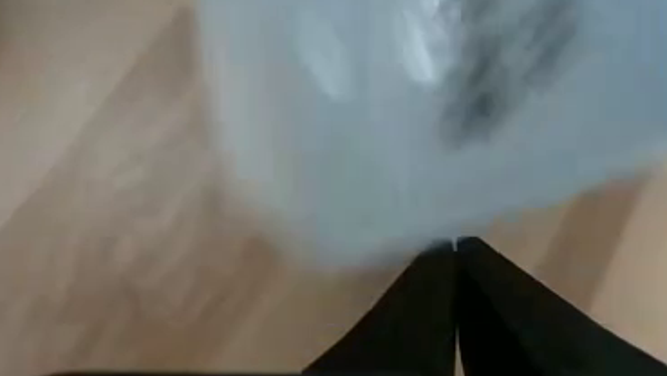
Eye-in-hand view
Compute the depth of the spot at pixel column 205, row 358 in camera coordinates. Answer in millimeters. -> 113
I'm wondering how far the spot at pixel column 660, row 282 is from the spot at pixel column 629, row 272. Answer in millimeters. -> 7
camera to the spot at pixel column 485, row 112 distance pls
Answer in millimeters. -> 110
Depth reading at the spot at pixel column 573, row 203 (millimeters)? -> 117
